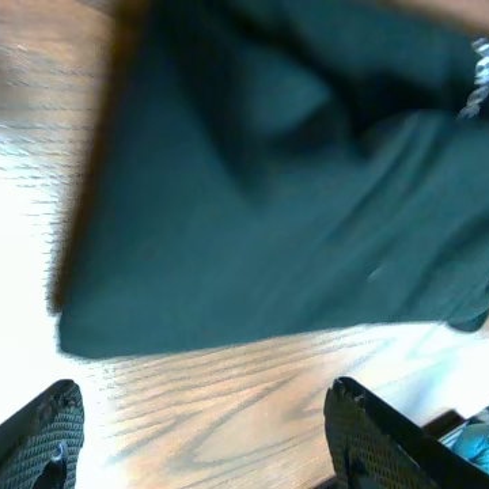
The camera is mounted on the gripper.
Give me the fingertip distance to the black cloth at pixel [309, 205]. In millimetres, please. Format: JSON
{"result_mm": 104}
